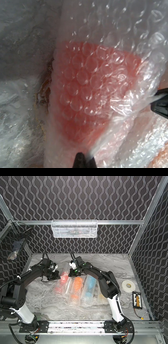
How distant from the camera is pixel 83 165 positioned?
0.258ft

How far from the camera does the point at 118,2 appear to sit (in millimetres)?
74

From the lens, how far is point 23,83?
5.62 inches

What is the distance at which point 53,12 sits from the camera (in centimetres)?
14.6

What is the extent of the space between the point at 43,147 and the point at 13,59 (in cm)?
10.3

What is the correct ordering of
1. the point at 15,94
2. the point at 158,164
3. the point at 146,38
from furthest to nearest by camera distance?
the point at 158,164, the point at 15,94, the point at 146,38

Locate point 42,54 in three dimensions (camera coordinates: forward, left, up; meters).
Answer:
(0.147, 0.046, 0.030)

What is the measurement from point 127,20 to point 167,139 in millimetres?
145

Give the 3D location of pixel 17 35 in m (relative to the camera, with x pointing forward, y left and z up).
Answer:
(0.134, 0.066, 0.045)

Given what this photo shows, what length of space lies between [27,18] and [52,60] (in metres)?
0.045

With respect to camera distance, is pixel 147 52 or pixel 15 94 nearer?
pixel 147 52

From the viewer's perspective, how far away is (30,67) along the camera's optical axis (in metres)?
0.143

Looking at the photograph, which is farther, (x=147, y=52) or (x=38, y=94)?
(x=38, y=94)

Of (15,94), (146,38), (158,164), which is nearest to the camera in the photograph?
(146,38)

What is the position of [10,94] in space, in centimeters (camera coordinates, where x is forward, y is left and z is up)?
(13.9, 7.6, -1.0)

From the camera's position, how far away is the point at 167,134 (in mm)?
150

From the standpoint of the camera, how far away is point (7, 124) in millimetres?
142

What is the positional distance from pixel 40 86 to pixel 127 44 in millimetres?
107

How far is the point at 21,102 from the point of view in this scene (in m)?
0.145

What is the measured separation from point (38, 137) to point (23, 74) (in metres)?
0.073

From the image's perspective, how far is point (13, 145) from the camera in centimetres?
14.8

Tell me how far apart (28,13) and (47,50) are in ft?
0.119

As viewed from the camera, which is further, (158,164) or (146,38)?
(158,164)
